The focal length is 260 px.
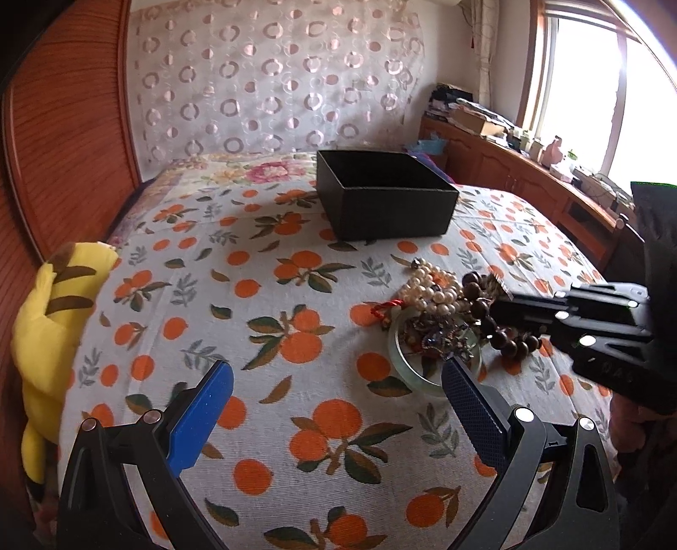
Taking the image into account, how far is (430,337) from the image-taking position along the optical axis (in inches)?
6.25

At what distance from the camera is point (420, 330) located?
0.546 feet

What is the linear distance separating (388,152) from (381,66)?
6.415ft

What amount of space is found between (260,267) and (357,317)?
94 mm

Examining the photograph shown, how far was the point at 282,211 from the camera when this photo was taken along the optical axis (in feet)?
0.929

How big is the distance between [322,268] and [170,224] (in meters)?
0.203

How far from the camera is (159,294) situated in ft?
0.604

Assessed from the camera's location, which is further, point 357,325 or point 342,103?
point 342,103

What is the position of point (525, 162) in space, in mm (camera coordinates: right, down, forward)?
(1063, -713, 1062)

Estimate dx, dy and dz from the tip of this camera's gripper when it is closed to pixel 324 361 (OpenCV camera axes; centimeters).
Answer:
(-0.8, 1.1, 2.8)

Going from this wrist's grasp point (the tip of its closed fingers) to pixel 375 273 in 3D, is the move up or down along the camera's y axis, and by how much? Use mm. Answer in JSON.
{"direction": "up", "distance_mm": 47}

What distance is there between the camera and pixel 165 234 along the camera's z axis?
24.6 cm

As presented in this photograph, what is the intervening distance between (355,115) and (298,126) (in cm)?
46.5

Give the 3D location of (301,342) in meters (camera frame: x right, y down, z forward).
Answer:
(-0.024, 0.036, 0.168)

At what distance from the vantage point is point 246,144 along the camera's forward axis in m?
1.727

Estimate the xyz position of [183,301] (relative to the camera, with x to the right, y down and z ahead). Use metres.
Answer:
(-0.124, 0.011, 0.182)

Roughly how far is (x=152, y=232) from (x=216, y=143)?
1.894 meters

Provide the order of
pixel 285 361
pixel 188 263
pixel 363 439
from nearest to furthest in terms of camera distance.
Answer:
pixel 363 439 < pixel 285 361 < pixel 188 263

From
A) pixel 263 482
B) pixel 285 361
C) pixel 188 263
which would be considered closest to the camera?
pixel 263 482

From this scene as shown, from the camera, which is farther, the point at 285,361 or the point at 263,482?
the point at 285,361

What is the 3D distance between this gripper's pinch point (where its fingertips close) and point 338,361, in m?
0.031

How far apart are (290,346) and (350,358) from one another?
0.039m

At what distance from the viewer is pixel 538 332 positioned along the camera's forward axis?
117mm

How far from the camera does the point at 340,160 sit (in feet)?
0.987

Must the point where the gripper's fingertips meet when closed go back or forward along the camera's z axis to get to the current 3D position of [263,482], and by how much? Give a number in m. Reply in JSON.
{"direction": "back", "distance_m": 0.028}

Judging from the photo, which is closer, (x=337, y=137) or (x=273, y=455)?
(x=273, y=455)

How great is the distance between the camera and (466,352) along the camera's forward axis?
148 mm
